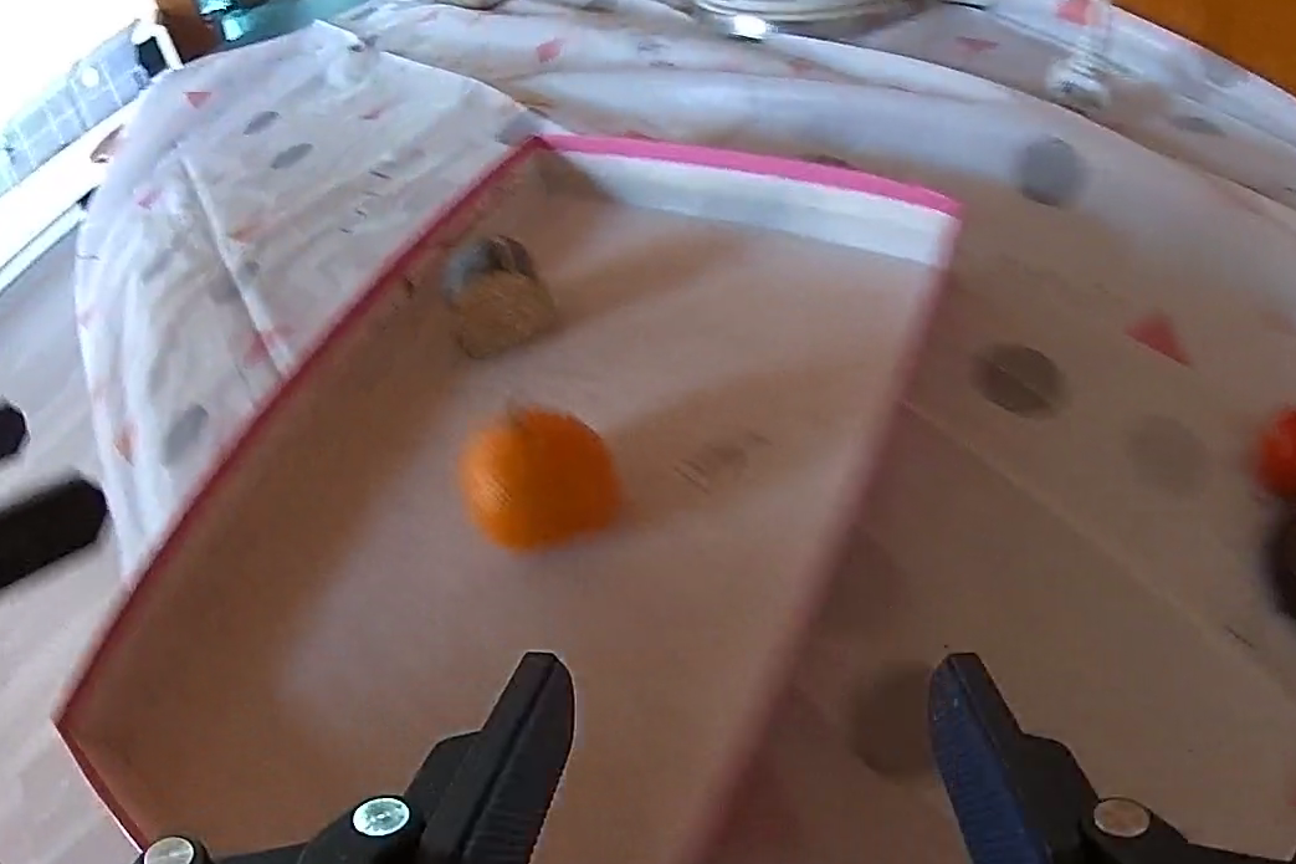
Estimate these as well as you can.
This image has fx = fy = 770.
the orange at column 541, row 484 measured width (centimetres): 4.1
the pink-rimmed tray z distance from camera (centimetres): 20.4
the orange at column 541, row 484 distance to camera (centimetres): 18.7
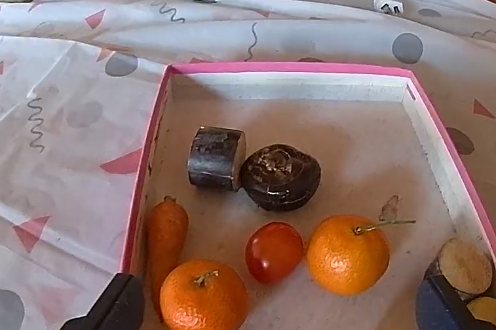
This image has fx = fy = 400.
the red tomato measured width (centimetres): 3.0
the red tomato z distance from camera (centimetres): 19.0
